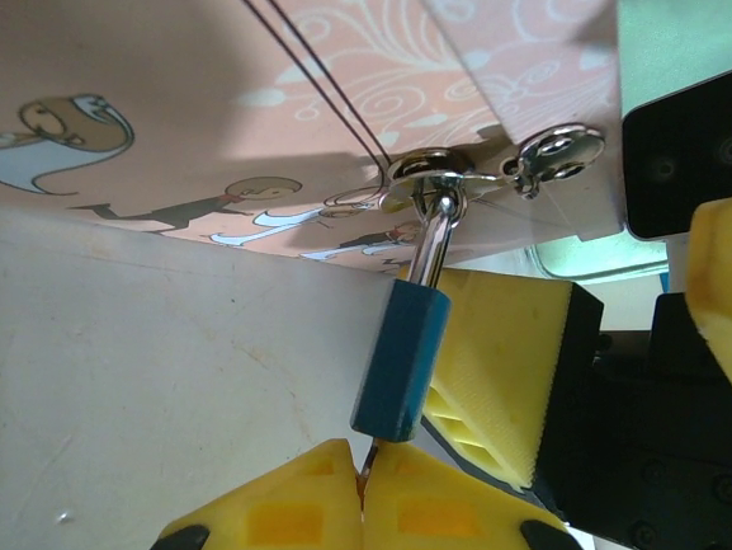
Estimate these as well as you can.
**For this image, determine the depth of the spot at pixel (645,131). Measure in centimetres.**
15.2 centimetres.

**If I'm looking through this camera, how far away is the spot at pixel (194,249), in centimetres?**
10.9 centimetres.

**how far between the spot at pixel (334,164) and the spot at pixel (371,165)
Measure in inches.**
0.3 inches.

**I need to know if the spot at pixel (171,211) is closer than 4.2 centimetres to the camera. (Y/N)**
N.

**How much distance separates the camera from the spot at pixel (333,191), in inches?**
3.7 inches.

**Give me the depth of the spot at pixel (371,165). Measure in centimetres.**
8.4 centimetres.

